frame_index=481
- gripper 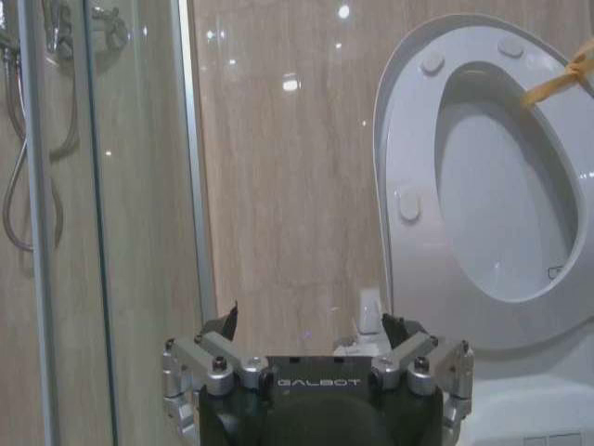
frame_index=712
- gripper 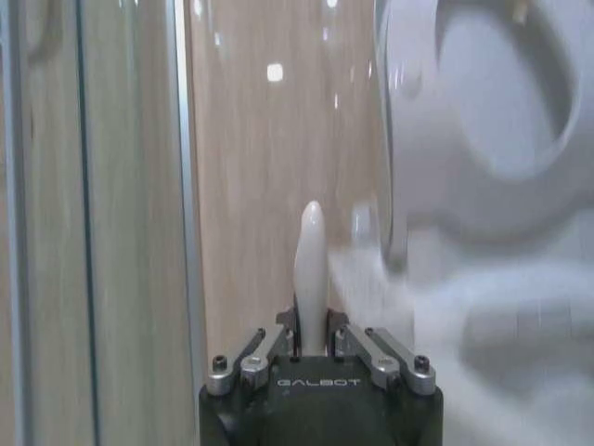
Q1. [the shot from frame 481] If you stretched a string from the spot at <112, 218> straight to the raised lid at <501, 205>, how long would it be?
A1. 64.7 centimeters.

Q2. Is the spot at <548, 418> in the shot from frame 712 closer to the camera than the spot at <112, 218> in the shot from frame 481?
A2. Yes.

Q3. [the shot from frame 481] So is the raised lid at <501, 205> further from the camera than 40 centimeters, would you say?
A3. Yes.

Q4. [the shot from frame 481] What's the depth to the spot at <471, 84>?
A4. 54.8 centimeters.

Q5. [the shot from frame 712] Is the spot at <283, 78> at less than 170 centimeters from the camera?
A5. Yes.

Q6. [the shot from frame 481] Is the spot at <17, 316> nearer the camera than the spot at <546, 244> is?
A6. No.

